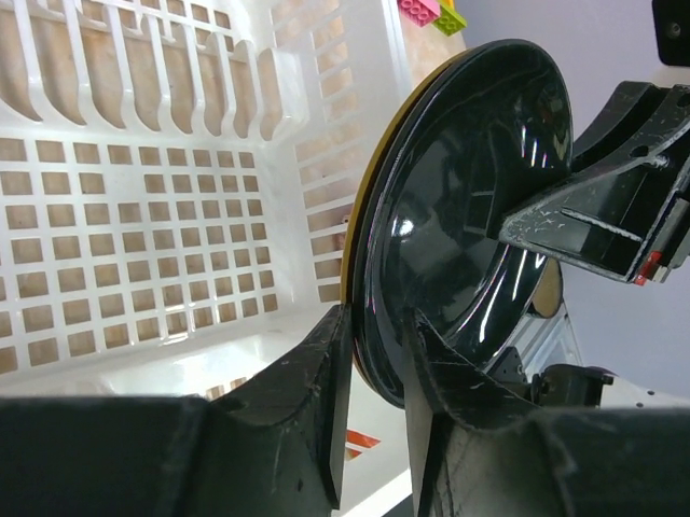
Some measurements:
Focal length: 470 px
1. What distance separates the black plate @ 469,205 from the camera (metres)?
I'd estimate 0.201 meters.
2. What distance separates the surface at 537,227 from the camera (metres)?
I'd estimate 0.224 meters.
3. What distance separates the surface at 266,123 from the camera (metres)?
I'd estimate 0.406 meters.
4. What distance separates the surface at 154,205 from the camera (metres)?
I'd estimate 0.334 meters.
